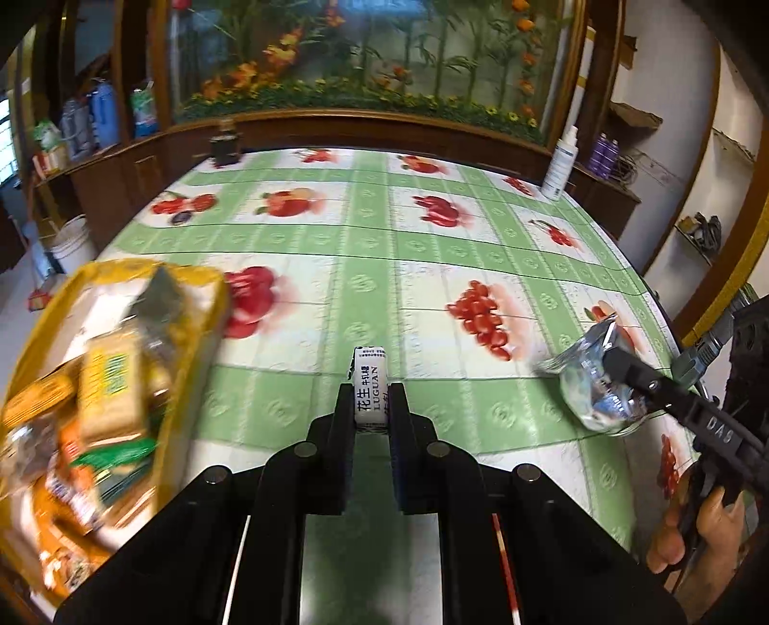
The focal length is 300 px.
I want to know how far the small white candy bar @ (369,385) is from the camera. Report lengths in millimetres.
113 millimetres
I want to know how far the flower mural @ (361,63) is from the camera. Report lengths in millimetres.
876 millimetres
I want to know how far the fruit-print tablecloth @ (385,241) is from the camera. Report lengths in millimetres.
318 millimetres
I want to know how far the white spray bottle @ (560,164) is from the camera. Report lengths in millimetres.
448 millimetres
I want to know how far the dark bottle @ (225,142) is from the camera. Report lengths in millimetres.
437 millimetres
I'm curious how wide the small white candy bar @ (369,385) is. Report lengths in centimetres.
1.3 centimetres
